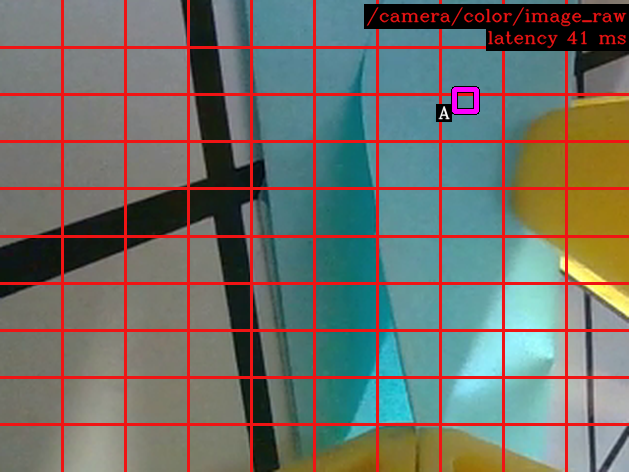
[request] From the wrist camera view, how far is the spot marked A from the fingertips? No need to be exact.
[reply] 48 millimeters
